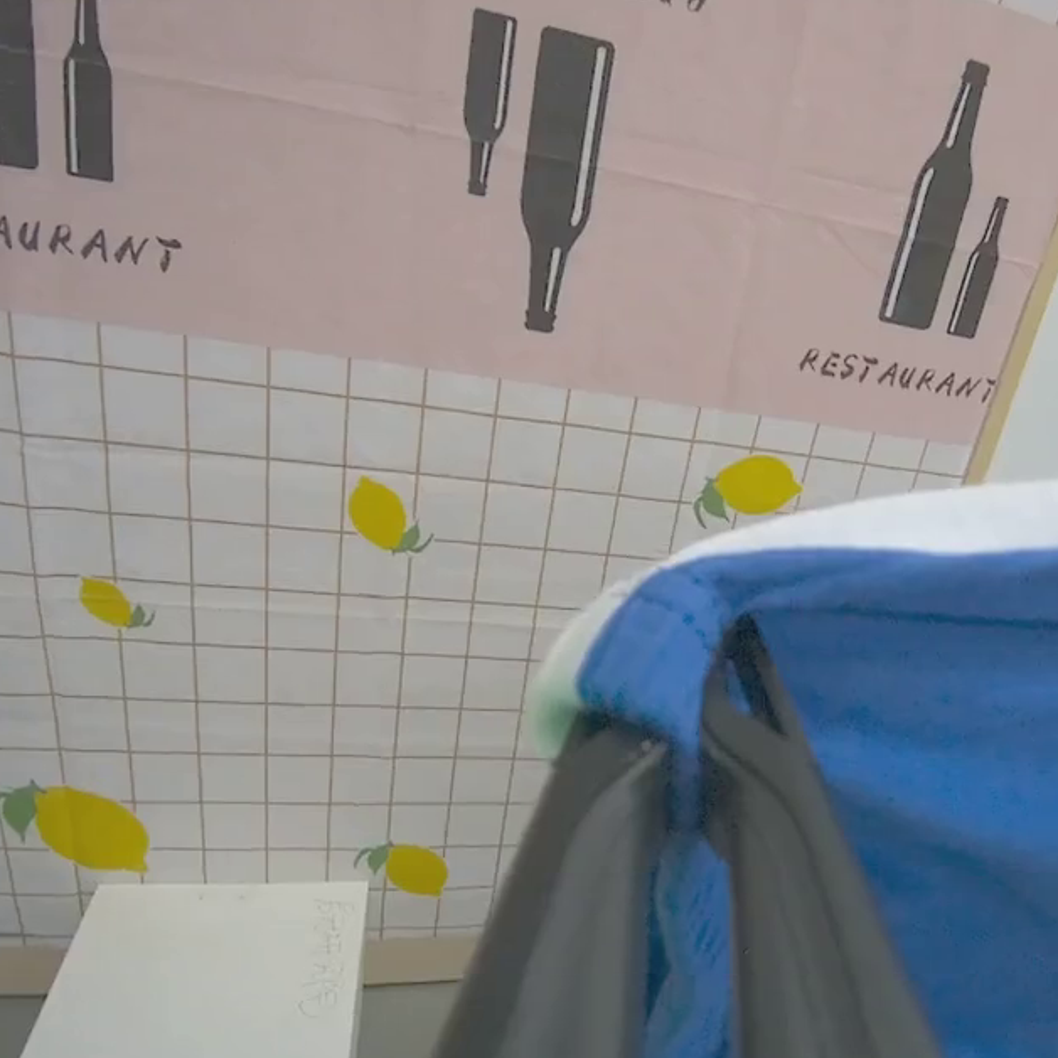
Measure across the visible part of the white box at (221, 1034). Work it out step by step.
Actual span ≈ 21.9 cm
Edges: (29, 1034), (356, 1034)
Span in pixels = 356 - 29 = 327 px
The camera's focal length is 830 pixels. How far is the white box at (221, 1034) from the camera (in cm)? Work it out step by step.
Depth = focal length · actual span / span in pixels = 830 · 21.9 / 327 = 55.6 cm
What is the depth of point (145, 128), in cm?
45.1
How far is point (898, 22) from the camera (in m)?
0.529
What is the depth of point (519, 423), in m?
0.580
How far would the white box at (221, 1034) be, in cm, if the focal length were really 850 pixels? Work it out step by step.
Depth = focal length · actual span / span in pixels = 850 · 21.9 / 327 = 56.9 cm
